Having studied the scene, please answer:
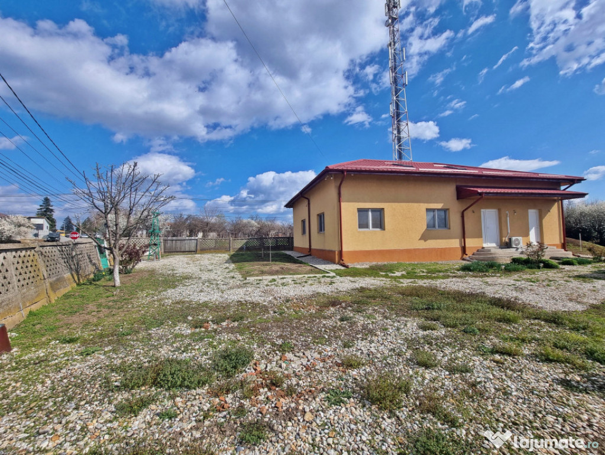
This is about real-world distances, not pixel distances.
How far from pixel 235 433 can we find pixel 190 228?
129ft

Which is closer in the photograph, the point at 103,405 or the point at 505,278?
the point at 103,405

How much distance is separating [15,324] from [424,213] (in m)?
13.1

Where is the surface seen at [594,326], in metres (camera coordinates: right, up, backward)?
(4.18, -1.41, -3.72)

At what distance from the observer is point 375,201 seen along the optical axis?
11.4 meters

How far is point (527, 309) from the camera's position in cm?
459

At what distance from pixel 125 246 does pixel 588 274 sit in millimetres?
14783

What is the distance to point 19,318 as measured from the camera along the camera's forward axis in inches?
184

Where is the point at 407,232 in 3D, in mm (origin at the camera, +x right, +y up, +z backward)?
(4676, -225, -11609)

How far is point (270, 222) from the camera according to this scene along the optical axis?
49.6 m

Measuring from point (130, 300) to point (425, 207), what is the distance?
11.6 meters

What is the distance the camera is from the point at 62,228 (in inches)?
2067

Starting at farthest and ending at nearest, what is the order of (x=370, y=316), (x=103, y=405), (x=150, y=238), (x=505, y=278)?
1. (x=150, y=238)
2. (x=505, y=278)
3. (x=370, y=316)
4. (x=103, y=405)

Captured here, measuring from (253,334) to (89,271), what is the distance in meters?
9.48

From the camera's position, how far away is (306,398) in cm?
234

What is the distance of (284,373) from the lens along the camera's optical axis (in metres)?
2.77

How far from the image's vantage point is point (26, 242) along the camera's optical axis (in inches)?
221

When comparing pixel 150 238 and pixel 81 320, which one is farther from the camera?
pixel 150 238

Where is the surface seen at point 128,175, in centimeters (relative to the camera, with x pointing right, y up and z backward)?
(-590, 175, -879)

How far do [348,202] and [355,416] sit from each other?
9.42 meters

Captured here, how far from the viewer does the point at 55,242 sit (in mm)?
7105

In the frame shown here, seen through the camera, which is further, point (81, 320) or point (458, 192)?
point (458, 192)

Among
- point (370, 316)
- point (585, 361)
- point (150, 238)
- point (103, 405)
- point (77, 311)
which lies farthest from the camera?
point (150, 238)
